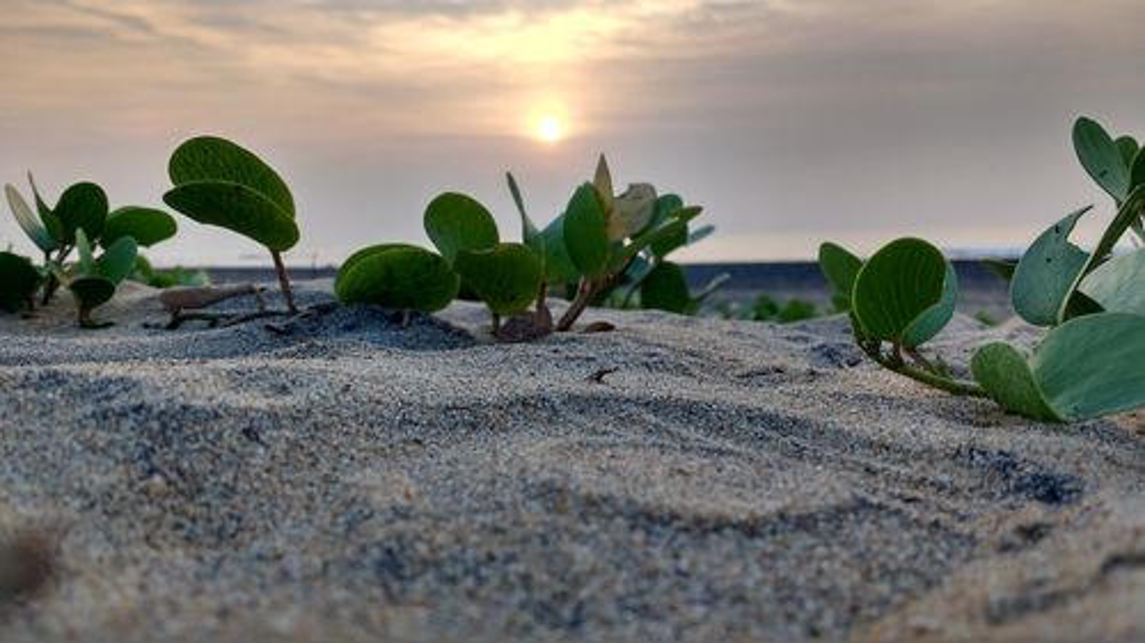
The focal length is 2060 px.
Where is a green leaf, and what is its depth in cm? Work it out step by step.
Pixel: (237, 211)
Endpoints: (170, 191), (296, 234)
Size in pixels = √((296 − 170)² + (234 − 191)²) = 133 px
Actual size ≈ 5.5 cm
Depth = focal length × actual size / size in pixels = 2060 × 5.5 / 133 = 85.2 cm
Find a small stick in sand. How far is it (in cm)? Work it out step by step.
Pixel: (207, 296)
Endpoints: (161, 300), (264, 289)
Size in pixels = √((264 − 161)² + (300 − 289)²) = 104 px
Actual size ≈ 5.0 cm
Depth = focal length × actual size / size in pixels = 2060 × 5.0 / 104 = 99.0 cm
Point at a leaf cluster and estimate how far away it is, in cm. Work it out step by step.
Pixel: (537, 259)
Endpoints: (340, 278), (706, 232)
Size in pixels = √((706 − 340)² + (278 − 232)²) = 369 px
Actual size ≈ 16.1 cm
Depth = focal length × actual size / size in pixels = 2060 × 16.1 / 369 = 89.9 cm
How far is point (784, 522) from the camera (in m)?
0.61
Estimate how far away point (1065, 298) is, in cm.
75.5
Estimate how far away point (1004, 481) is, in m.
0.66
